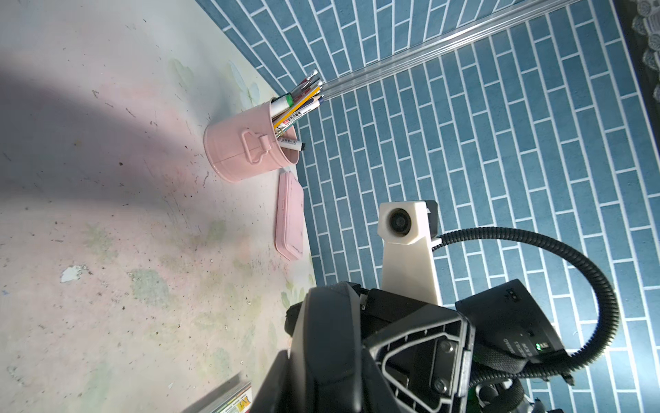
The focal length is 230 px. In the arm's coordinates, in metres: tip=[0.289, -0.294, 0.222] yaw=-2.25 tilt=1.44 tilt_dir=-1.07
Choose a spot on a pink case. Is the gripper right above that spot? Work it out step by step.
Pink case: at (289, 227)
Spot straight below the gripper: (18, 378)
Gap right in the image ≈ 0.250 m
Gap up in the image ≈ 0.288 m
Image right, in the arm's axes = (cos(yaw), sin(yaw)) = (cos(-2.25), sin(-2.25)) = (-0.628, -0.778)
Image up, in the arm's axes = (-sin(yaw), cos(yaw)) = (0.778, -0.628)
Move = gap right · image right + gap up · image up = 0.250 · (-0.628, -0.778) + 0.288 · (0.778, -0.628) = (0.067, -0.375) m
New position = tip + move = (0.289, -0.294) + (0.067, -0.375) = (0.356, -0.669) m
Length of the move = √(0.067² + (-0.375)²) = 0.381 m
Lined up (within 0.02 m)? 0.381 ≥ 0.02, so no
